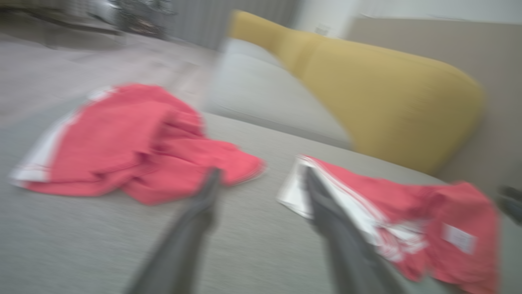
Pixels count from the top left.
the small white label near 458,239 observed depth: 24 cm.
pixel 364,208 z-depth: 28 cm.
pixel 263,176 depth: 30 cm.
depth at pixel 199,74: 194 cm.
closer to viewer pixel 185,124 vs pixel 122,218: Pixel 122,218.
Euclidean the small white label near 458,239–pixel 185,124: 39 cm.
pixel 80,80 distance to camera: 112 cm.
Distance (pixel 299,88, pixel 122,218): 103 cm.
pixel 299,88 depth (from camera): 107 cm.
